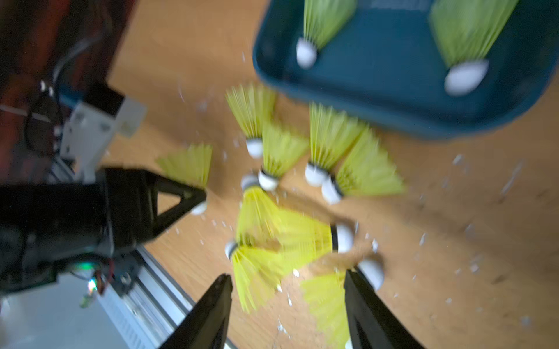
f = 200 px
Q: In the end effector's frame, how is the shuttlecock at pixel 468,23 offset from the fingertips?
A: right by 16.3 centimetres, up by 12.1 centimetres, forward by 14.6 centimetres
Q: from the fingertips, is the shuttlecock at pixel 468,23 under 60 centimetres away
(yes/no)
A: yes
